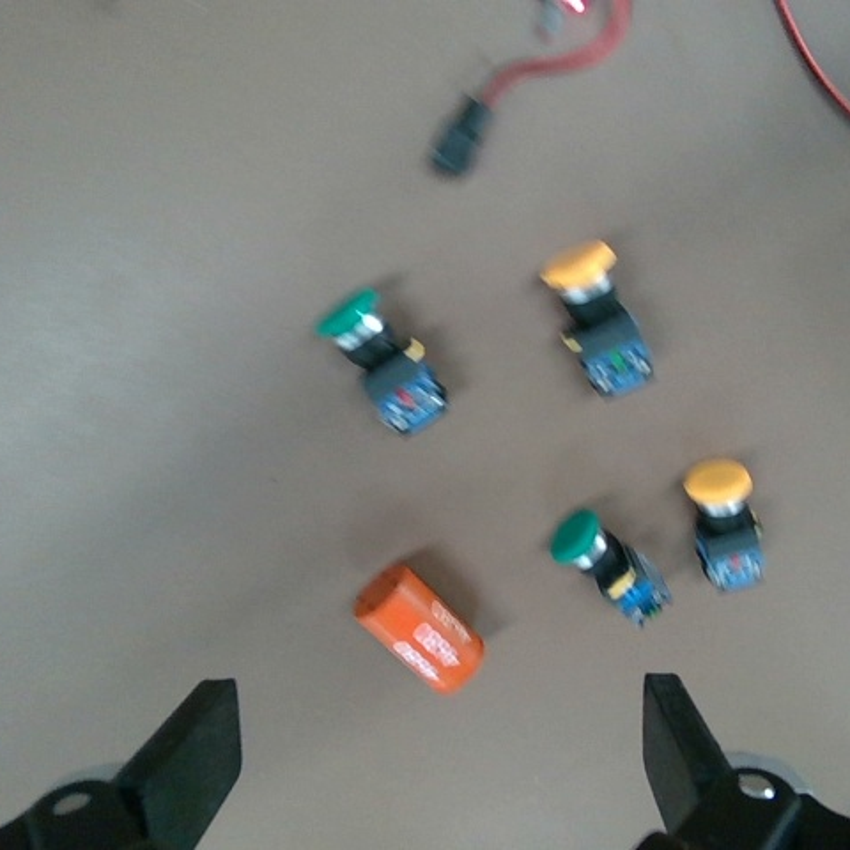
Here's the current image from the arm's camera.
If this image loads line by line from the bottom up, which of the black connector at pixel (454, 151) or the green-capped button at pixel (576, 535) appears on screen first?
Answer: the green-capped button
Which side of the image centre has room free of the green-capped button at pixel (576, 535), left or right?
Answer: left
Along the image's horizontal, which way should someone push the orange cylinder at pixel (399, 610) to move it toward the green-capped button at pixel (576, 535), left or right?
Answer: right
